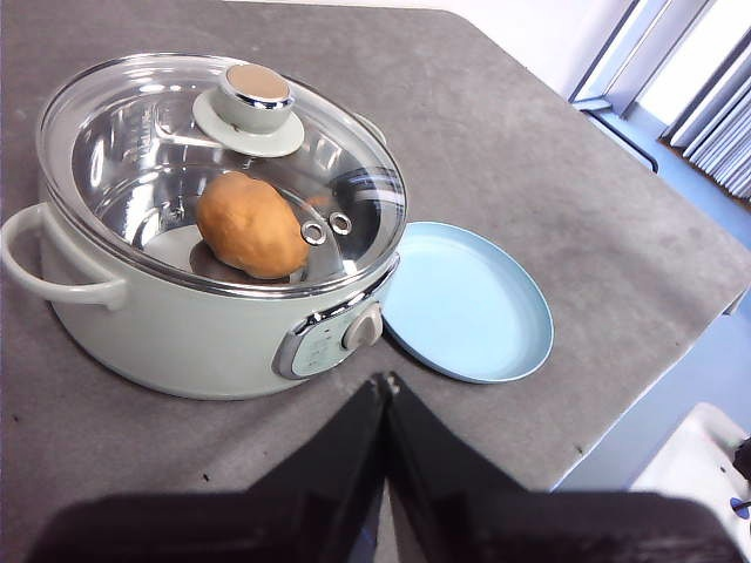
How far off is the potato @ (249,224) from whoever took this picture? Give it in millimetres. About 378 mm.
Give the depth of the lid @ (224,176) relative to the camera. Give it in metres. About 0.408 m.
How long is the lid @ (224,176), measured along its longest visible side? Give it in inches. About 9.4 in.
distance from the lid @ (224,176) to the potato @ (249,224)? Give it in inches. About 2.2 in.
